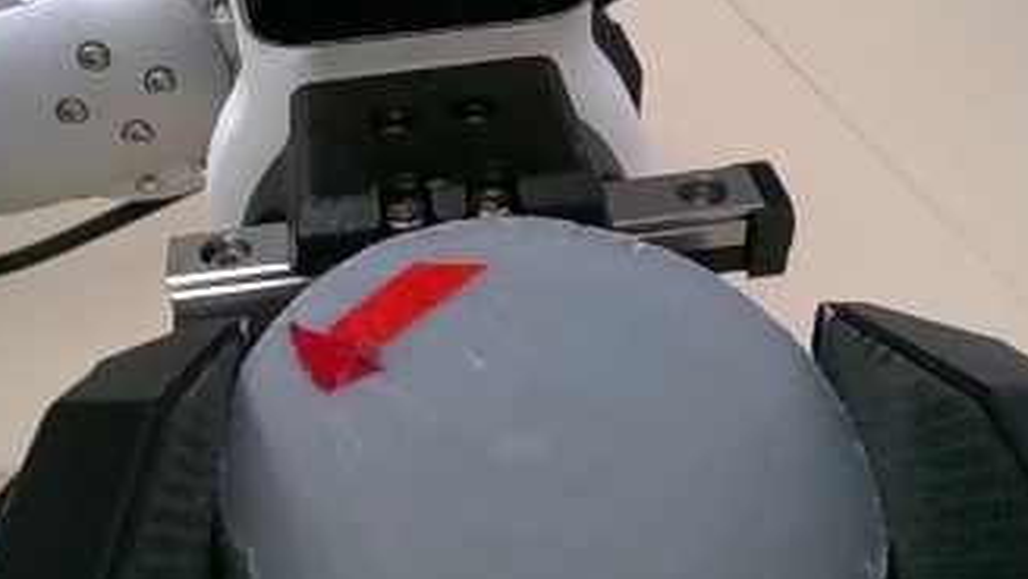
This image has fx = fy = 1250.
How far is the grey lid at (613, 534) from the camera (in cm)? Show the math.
True size ≈ 4.5 cm
Edge pixels: (227, 534), (881, 534)
Size in pixels = 881 − 227 = 654 px
Depth = focal length × true size / size in pixels = 1250 × 4.5 / 654 = 8.6 cm
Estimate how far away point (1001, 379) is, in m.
0.078
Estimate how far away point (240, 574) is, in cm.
8.4
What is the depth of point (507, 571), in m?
0.080
